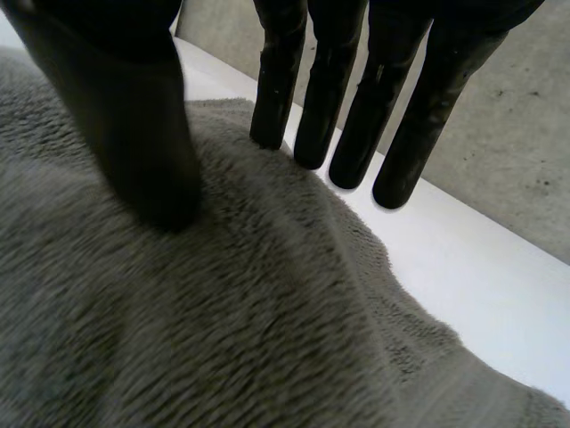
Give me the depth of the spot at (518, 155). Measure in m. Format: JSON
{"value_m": 0.472}
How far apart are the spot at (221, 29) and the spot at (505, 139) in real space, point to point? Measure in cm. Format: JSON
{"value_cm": 58.0}
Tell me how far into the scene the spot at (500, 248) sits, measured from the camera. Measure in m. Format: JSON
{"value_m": 0.418}
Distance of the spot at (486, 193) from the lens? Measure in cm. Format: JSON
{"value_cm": 50.2}
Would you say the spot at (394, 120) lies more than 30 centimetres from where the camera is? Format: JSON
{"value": true}
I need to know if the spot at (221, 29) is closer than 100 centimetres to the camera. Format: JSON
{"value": true}
